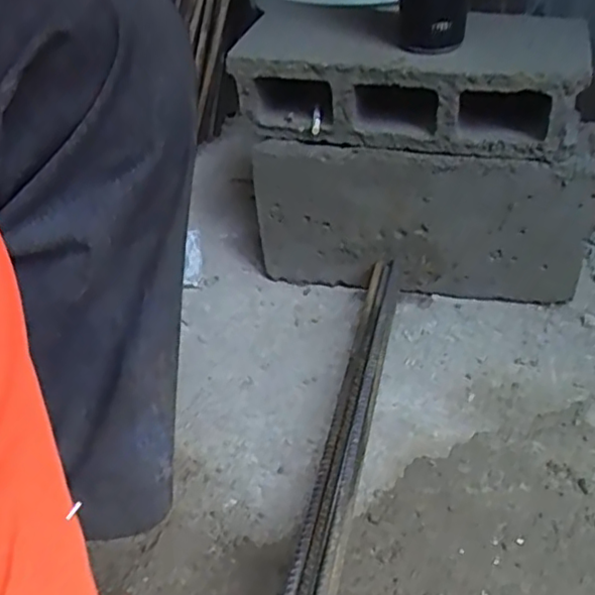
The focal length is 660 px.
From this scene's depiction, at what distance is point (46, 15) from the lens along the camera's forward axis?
0.848ft

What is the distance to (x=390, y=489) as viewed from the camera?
66.2 centimetres

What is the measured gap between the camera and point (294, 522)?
63.1cm

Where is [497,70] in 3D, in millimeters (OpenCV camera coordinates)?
(227, -258, 754)

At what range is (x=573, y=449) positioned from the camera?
0.680 metres

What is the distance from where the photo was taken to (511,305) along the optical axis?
2.817 ft

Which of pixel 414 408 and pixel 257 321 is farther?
pixel 257 321

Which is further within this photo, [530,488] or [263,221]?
[263,221]

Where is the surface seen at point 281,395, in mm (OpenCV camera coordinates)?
(-18, 112, 752)

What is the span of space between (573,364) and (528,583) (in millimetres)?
280

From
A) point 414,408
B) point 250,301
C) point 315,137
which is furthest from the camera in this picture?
point 250,301

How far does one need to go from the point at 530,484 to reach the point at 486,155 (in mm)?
368

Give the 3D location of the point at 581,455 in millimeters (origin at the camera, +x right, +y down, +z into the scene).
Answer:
(291, 162, 674)

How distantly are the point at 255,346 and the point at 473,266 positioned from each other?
0.294m

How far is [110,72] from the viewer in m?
0.277

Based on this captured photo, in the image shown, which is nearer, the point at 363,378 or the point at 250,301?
the point at 363,378

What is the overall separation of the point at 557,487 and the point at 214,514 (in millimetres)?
338

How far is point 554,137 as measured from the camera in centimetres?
77.7

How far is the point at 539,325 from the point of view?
0.834m

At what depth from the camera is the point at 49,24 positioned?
0.853 feet

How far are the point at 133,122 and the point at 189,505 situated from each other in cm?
45.4

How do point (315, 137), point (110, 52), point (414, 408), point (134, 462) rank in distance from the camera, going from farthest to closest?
point (315, 137), point (414, 408), point (134, 462), point (110, 52)

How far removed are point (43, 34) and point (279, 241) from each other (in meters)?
0.643
